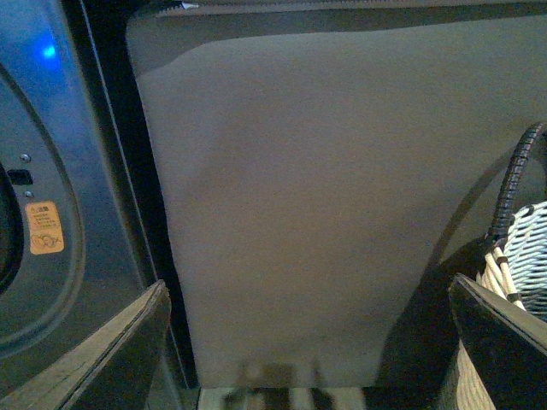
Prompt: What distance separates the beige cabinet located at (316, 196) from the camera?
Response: about 34.8 cm

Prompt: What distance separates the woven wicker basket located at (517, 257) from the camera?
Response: about 35.8 cm

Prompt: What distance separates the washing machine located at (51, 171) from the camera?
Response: about 31.6 cm

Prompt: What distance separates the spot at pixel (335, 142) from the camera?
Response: about 31.8 cm

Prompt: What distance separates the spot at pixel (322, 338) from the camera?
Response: about 46.7 cm

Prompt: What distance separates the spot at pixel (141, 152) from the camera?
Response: about 34.3 cm

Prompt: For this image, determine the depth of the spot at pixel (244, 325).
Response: about 45.3 cm

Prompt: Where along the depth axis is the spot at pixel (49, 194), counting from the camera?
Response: about 33.0 cm

